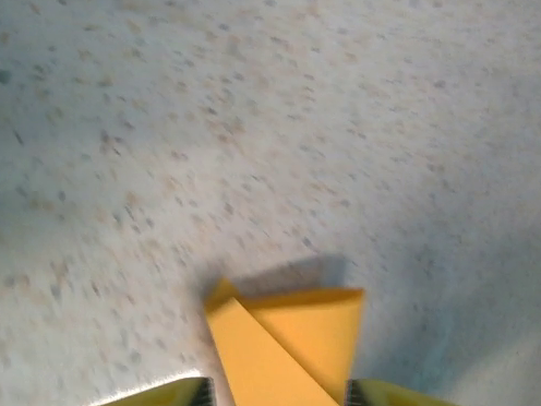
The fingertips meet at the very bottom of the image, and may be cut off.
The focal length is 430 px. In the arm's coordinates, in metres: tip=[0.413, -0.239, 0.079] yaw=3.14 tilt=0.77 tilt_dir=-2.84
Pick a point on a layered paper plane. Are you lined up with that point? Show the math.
Layered paper plane: at (285, 346)
Going straight down, the gripper lands at: (144, 308)
Error right in the image: about 0.050 m
Error up in the image: about -0.026 m
Image right, in the arm's axes = (cos(yaw), sin(yaw)) = (cos(3.14), sin(3.14)) = (-1.000, 0.002)
Image up, in the arm's axes = (-sin(yaw), cos(yaw)) = (-0.002, -1.000)
Move = error right * image right + error up * image up = 0.050 * (-1.000, 0.002) + (-0.026) * (-0.002, -1.000) = (-0.050, 0.026) m
Target = tip + move = (0.413, -0.239) + (-0.050, 0.026) = (0.363, -0.213) m
Length of the move = sqrt((-0.050)^2 + 0.026^2) = 0.056 m
Lined up (within 0.02 m)? 0.056 >= 0.02, so no
